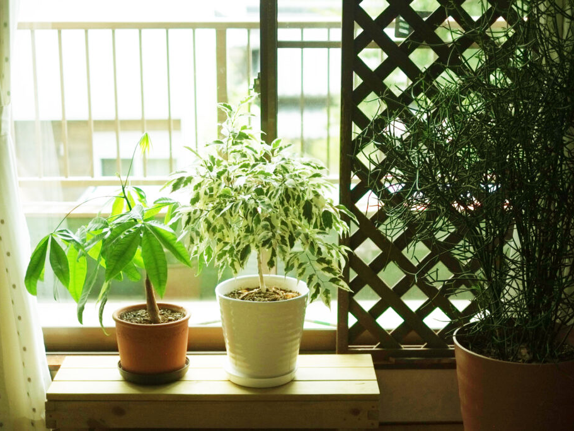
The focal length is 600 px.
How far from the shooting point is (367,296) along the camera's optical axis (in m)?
2.22

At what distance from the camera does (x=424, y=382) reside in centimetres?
204

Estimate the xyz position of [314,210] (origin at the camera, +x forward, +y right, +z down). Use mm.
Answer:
(1668, 75, -14)

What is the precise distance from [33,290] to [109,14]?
1.59 metres

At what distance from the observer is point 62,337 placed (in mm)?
2194

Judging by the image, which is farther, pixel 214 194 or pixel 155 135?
pixel 155 135

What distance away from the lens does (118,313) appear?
1.86 metres

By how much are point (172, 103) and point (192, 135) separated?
22cm

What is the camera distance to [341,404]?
1.74m

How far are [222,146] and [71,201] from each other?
147 cm

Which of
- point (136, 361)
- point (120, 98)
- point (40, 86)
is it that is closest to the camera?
point (136, 361)

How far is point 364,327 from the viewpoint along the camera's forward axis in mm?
2030

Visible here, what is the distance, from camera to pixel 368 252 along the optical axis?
2.57m

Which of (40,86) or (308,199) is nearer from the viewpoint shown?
(308,199)

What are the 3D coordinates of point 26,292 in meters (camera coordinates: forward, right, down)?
(1.86, -0.80, 0.23)

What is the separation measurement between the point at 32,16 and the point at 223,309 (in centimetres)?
119

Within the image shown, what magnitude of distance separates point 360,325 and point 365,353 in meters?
0.09

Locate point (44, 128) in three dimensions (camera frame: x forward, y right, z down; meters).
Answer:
(2.17, -0.86, -0.31)

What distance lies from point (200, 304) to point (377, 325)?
93cm

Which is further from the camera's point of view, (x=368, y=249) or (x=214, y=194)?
(x=368, y=249)

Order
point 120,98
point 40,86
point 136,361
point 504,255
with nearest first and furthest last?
point 504,255 < point 136,361 < point 40,86 < point 120,98

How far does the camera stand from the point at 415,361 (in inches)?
79.0

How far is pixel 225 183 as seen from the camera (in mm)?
1680
